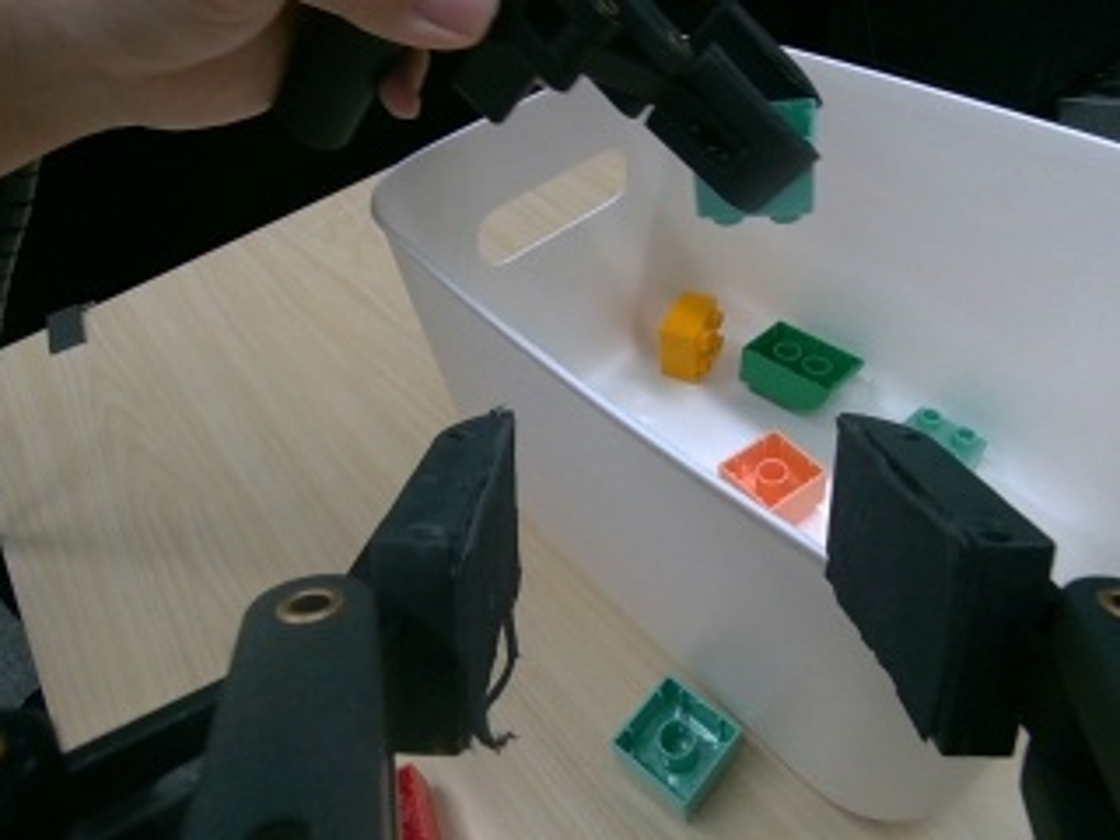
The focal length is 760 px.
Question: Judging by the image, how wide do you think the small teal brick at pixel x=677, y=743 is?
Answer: 3.4cm

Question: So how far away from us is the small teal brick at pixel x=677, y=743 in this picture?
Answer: 26.1cm

